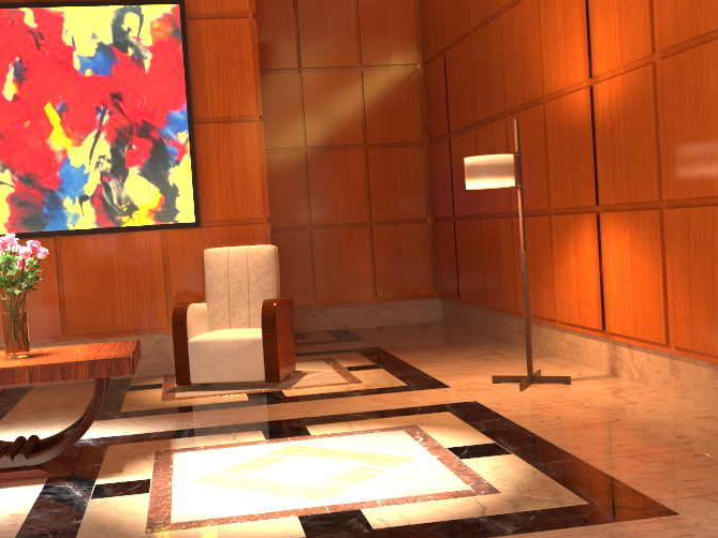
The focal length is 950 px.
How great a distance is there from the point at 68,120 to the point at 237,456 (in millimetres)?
3616

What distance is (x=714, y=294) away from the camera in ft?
15.7

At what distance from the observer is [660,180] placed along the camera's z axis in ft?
17.3

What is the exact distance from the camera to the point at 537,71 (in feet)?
22.5

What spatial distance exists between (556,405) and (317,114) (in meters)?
5.22

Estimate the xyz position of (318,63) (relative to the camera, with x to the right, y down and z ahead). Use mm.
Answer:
(-416, -2089, 9666)

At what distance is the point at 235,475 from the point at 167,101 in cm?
385

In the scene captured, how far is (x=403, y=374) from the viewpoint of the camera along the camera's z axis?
6663 mm

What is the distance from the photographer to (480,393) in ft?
18.9

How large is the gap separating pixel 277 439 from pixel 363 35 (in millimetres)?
5916

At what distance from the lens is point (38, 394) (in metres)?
6.76

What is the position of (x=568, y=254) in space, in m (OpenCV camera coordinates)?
(1.43, -0.10, 6.54)

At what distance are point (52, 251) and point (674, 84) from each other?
4585 mm

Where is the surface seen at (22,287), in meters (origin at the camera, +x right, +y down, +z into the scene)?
(-1.60, 0.09, 4.49)

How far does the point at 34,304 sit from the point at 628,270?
4310 millimetres

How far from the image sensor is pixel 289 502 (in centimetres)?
371

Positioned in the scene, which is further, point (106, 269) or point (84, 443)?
point (106, 269)

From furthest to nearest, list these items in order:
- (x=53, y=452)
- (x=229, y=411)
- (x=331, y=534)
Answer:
1. (x=229, y=411)
2. (x=53, y=452)
3. (x=331, y=534)

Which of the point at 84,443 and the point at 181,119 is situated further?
the point at 181,119

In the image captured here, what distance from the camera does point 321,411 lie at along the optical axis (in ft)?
18.1

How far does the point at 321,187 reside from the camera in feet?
31.9

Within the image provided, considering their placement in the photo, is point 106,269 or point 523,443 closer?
point 523,443

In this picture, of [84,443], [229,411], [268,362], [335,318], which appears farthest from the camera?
[335,318]
